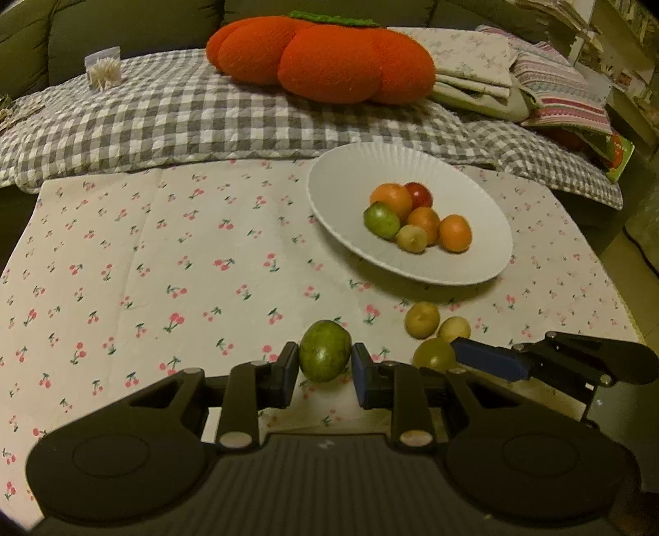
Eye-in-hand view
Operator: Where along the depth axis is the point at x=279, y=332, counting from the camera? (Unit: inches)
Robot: 8.6 inches
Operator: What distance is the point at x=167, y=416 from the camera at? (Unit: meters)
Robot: 0.064 meters
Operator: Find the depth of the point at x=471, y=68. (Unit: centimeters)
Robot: 47.2 centimeters
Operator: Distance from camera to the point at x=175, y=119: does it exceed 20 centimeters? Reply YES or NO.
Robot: YES
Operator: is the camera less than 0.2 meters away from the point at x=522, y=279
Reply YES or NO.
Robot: NO
